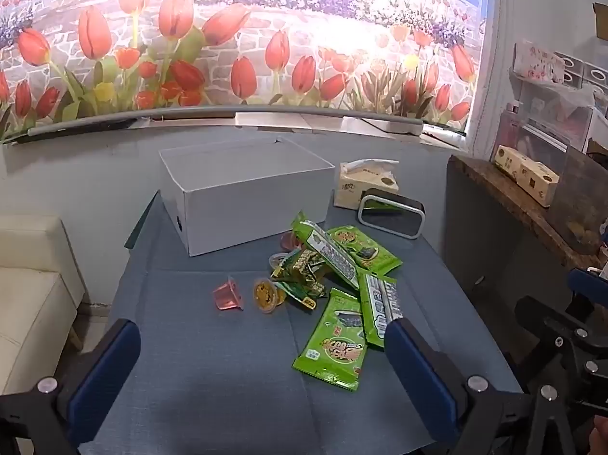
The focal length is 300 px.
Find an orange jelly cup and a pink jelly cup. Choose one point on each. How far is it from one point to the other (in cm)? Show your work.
Orange jelly cup: pixel (269, 296), depth ≈ 38.8 cm
Pink jelly cup: pixel (229, 297), depth ≈ 39.4 cm
Offset in the image plane ≈ 5.4 cm
Depth offset = 39.4 - 38.8 = 0.6 cm
Distance = sqrt(offset in the image plane^2 + depth offset^2) = sqrt(5.4^2 + 0.6^2) = 5.4 cm
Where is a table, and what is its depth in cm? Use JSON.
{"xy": [222, 408], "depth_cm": 27.5}
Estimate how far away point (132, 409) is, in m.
0.258
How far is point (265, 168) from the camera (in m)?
0.694
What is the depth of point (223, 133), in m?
0.708
